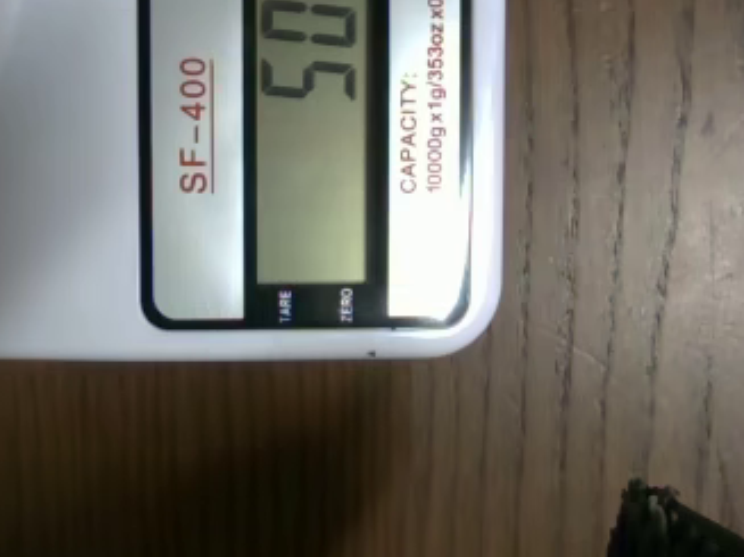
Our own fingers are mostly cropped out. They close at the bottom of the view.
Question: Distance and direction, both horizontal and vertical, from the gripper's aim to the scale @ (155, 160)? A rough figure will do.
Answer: Left: 2 cm; up: 4 cm

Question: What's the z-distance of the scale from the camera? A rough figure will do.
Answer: 12 cm

